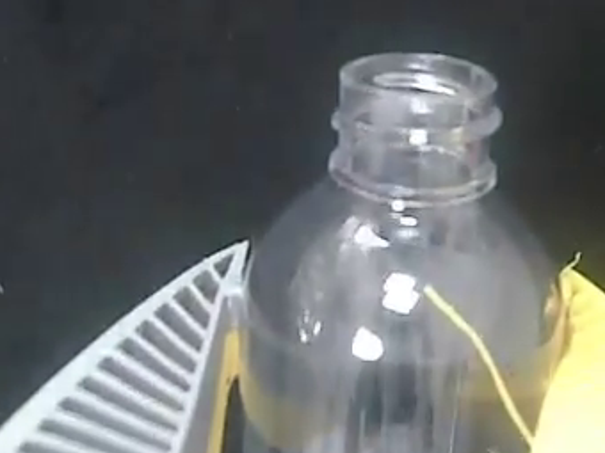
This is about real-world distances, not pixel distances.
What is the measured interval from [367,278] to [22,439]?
0.044 metres

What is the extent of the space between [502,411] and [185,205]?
10.8cm

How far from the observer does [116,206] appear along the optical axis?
19.3cm

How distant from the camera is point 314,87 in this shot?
19.3 cm

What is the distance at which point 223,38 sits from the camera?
192 millimetres

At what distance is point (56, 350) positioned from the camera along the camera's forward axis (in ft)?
0.633

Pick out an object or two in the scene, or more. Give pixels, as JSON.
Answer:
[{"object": "clear bottle", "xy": [408, 256]}]

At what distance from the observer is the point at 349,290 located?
0.349 ft

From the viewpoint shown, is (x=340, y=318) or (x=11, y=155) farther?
(x=11, y=155)

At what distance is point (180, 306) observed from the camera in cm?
12.0

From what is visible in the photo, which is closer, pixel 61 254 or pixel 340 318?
pixel 340 318

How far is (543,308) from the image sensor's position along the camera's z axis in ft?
0.348

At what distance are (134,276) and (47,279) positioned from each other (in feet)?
0.064

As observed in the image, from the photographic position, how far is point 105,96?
19.2 centimetres

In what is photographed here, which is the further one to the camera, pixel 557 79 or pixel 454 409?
pixel 557 79

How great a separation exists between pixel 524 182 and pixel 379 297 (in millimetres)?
102

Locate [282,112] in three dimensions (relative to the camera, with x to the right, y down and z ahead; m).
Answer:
(-0.005, -0.027, 0.193)

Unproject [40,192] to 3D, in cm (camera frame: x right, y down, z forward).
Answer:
(-6.0, -0.8, 19.2)
